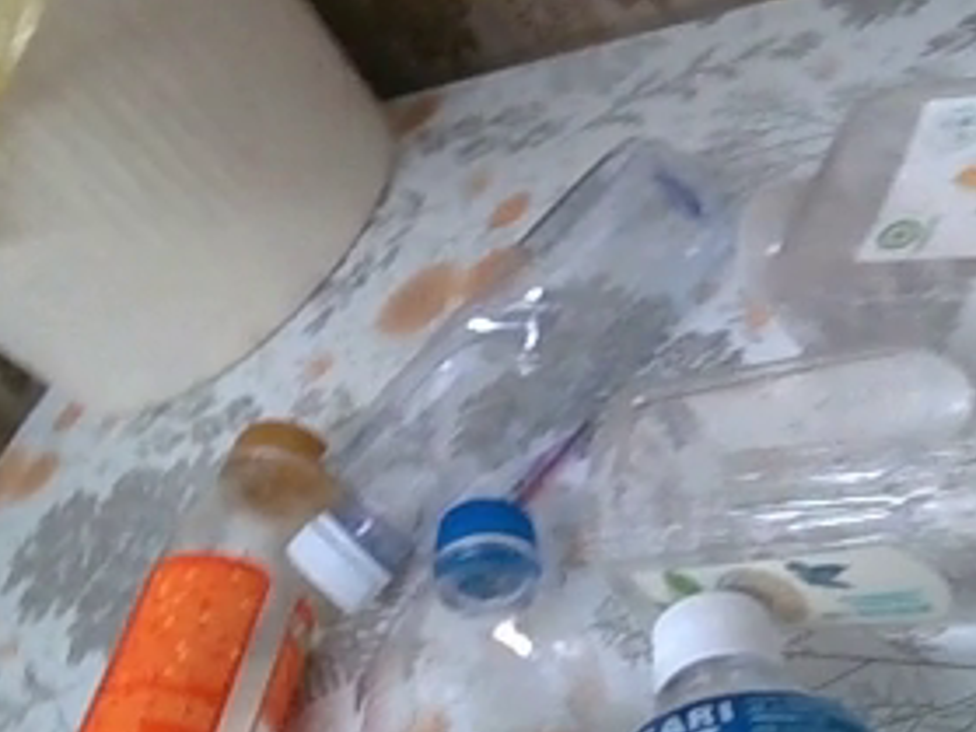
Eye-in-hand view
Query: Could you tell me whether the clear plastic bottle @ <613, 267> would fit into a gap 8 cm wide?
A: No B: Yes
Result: B
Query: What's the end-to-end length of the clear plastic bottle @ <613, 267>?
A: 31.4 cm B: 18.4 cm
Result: B
